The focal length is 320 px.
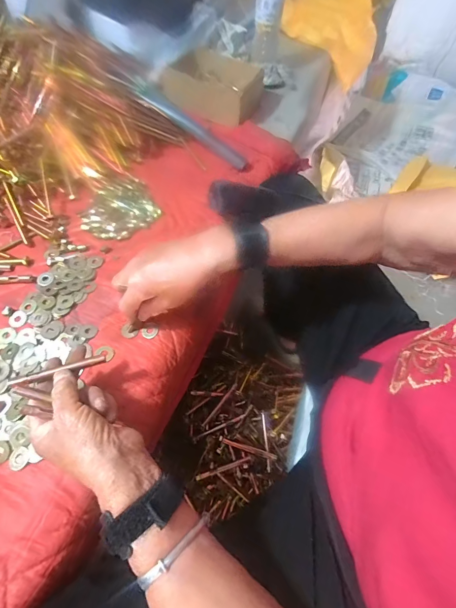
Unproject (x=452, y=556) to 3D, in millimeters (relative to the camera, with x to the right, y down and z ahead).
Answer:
(135, 152, 192)

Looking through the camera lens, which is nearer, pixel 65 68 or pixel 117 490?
pixel 117 490

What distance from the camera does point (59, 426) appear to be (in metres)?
0.262

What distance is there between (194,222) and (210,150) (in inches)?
7.16

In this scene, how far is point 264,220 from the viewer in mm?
337

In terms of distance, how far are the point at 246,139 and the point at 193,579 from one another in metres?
0.674

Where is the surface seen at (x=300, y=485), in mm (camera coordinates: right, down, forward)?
(84, 210, 368)

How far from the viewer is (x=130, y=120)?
584 millimetres

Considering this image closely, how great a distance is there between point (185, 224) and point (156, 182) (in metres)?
0.113

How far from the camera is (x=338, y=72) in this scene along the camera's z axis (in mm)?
1036

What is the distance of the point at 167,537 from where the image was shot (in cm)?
23.9

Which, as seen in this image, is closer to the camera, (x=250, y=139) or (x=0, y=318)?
(x=0, y=318)

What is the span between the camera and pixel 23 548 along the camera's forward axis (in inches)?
11.11

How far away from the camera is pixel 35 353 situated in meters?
0.379

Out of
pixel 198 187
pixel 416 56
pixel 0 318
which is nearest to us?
pixel 0 318

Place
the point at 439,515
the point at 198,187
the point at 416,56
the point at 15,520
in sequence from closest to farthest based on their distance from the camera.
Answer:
the point at 439,515
the point at 15,520
the point at 198,187
the point at 416,56

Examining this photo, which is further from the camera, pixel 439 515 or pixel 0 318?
pixel 0 318

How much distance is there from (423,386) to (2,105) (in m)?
0.770

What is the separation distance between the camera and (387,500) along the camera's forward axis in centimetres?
24.9

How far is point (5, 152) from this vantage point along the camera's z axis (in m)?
0.490

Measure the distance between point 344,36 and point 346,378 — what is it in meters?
1.125

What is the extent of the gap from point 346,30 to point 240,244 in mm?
1093

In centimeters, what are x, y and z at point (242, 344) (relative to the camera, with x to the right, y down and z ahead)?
(3.8, 10.9, 85.5)
